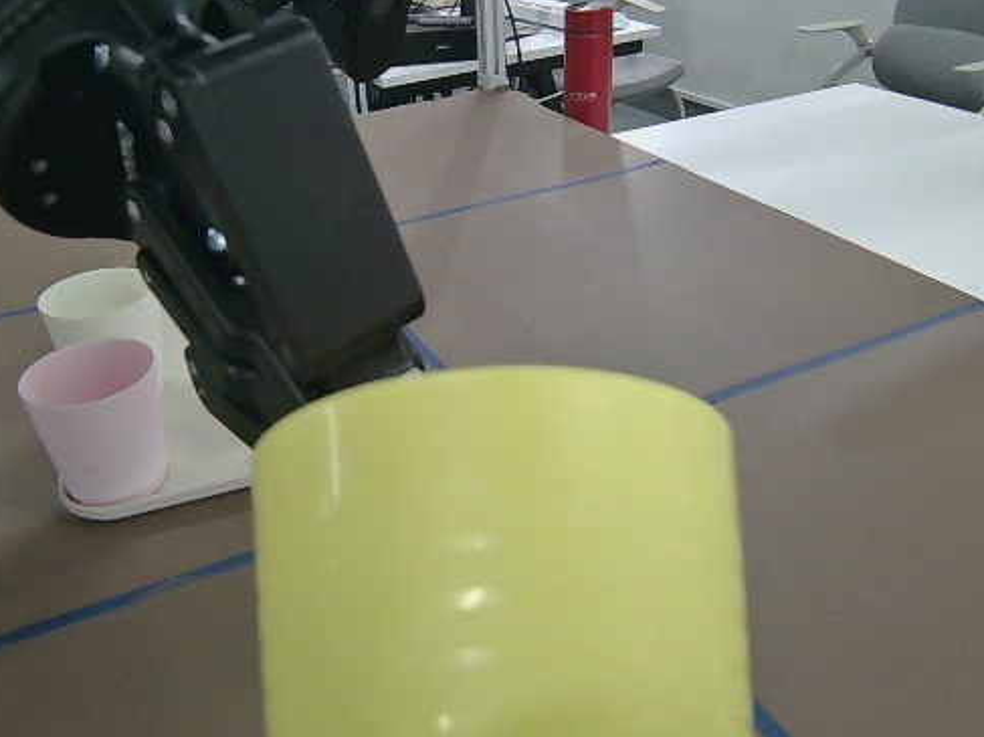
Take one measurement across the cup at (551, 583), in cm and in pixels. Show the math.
Actual size ~ 6.9 cm
Edges: (257, 583), (744, 583)
Apparent size = 744 - 257 = 487 px
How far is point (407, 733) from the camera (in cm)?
11.4
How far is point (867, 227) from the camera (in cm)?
110.2
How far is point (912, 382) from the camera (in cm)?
62.3
